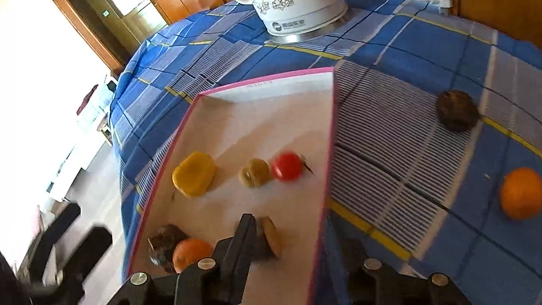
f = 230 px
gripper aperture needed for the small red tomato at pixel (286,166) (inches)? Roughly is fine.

1

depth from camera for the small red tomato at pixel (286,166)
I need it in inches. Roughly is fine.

7

